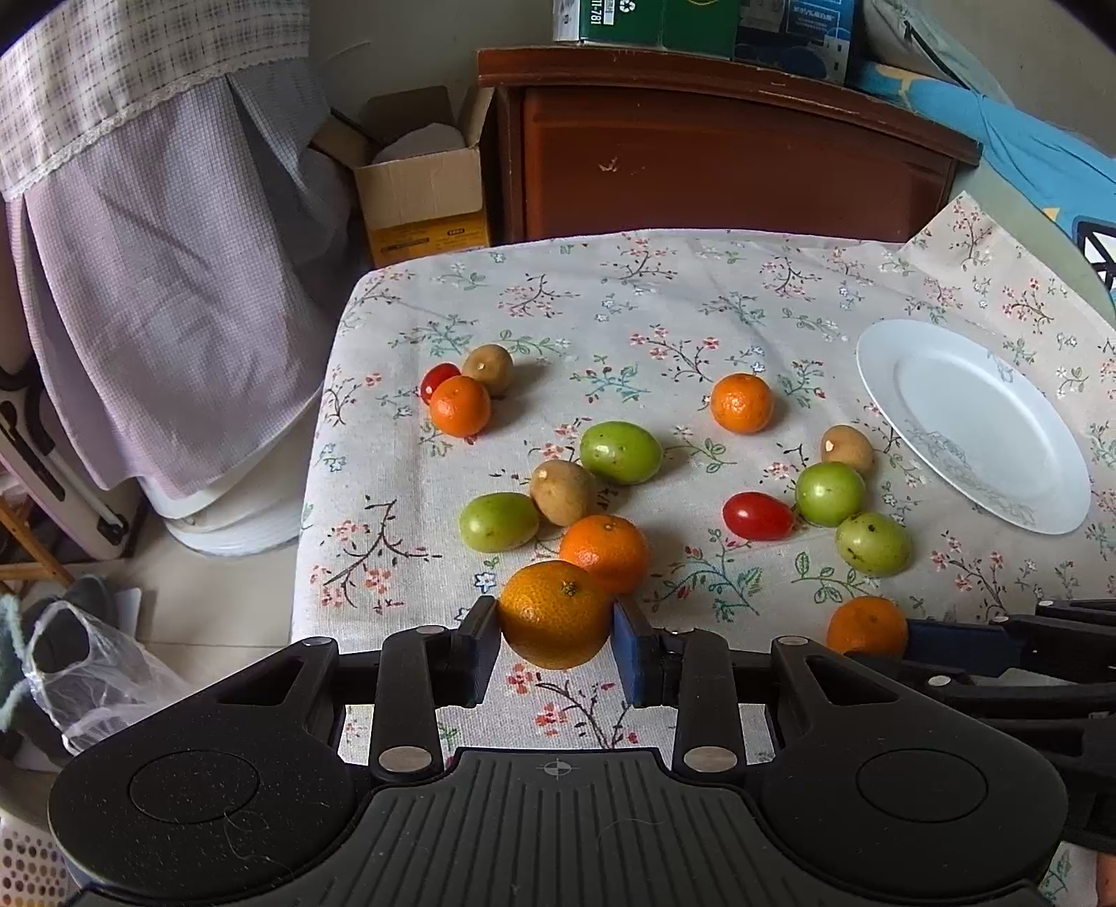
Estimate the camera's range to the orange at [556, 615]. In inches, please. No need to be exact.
5 in
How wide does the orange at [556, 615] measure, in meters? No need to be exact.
0.03 m
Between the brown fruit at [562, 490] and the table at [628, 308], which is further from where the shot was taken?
The table
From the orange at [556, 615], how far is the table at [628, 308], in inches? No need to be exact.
10 in
